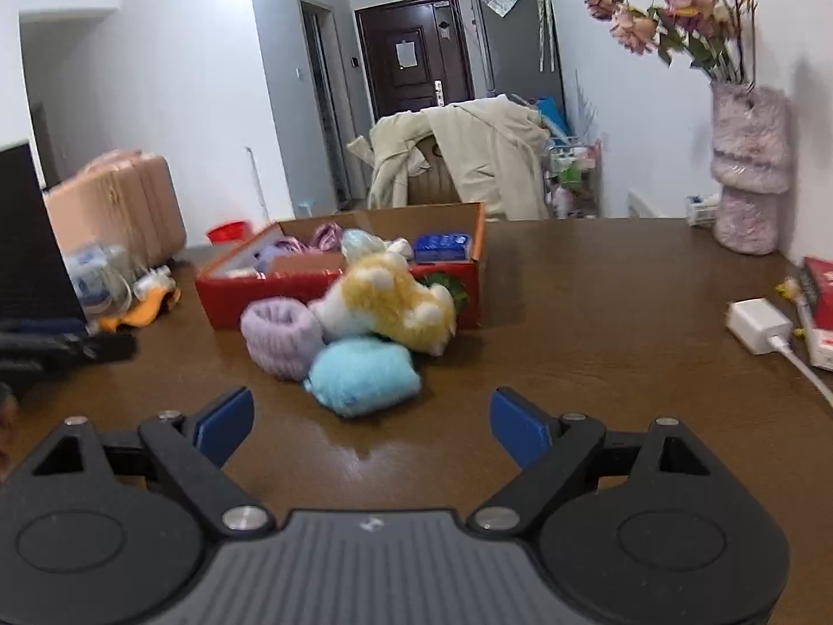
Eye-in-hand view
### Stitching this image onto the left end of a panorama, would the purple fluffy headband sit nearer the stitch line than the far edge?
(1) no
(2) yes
1

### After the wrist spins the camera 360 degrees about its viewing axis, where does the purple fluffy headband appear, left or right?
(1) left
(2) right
1

